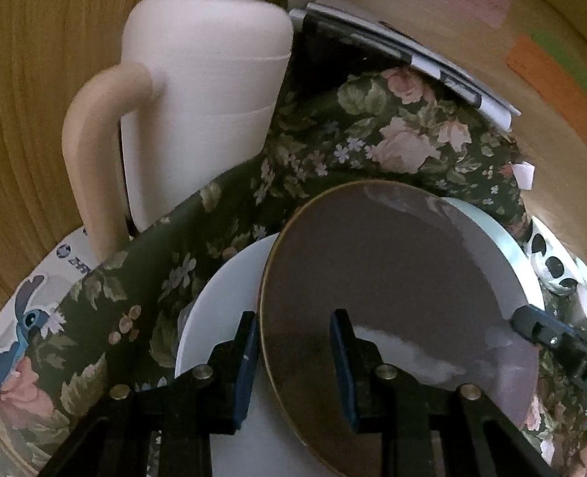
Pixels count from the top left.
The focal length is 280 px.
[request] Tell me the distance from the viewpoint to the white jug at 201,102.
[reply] 9.7 centimeters.
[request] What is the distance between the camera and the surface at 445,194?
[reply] 26.8 centimeters.
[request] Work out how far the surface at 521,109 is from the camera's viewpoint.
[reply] 26.4 centimeters.
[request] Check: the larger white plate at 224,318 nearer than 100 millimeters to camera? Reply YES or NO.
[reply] NO.
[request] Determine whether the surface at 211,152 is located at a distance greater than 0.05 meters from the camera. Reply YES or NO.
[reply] YES.
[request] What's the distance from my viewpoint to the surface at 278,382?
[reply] 10.0 centimeters.
